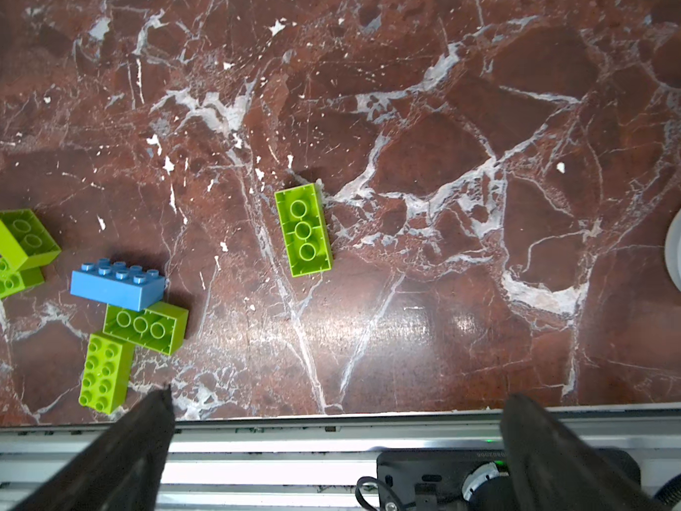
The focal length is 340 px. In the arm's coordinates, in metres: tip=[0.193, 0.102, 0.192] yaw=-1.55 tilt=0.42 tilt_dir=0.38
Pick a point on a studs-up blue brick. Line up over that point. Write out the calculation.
Studs-up blue brick: pixel (108, 282)
Going straight down, the gripper lands at: (363, 262)
Offset right in the picture: about -0.204 m
Offset up in the picture: about -0.015 m
Picture right, in the arm's axes = (cos(yaw), sin(yaw)) = (cos(-1.55), sin(-1.55)) = (0.021, -1.000)
Picture up, in the arm's axes = (-sin(yaw), cos(yaw)) = (1.000, 0.021)
Move = offset right * picture right + offset up * picture up = -0.204 * (0.021, -1.000) + (-0.015) * (1.000, 0.021) = (-0.019, 0.204) m
Target = tip + move = (0.193, 0.102) + (-0.019, 0.204) = (0.174, 0.306) m
Distance to move = sqrt((-0.019)^2 + 0.204^2) = 0.205 m
Lined up before the move (within 0.02 m)? 0.205 >= 0.02, so no
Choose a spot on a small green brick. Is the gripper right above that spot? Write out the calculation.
Small green brick: pixel (108, 361)
Going straight down, the gripper lands at: (363, 262)
Offset right in the picture: about -0.221 m
Offset up in the picture: about -0.084 m
Picture right, in the arm's axes = (cos(yaw), sin(yaw)) = (cos(-1.55), sin(-1.55)) = (0.021, -1.000)
Picture up, in the arm's axes = (-sin(yaw), cos(yaw)) = (1.000, 0.021)
Move = offset right * picture right + offset up * picture up = -0.221 * (0.021, -1.000) + (-0.084) * (1.000, 0.021) = (-0.089, 0.219) m
Target = tip + move = (0.193, 0.102) + (-0.089, 0.219) = (0.104, 0.321) m
Distance to move = sqrt((-0.089)^2 + 0.219^2) = 0.236 m
Lined up (within 0.02 m)? 0.236 >= 0.02, so no
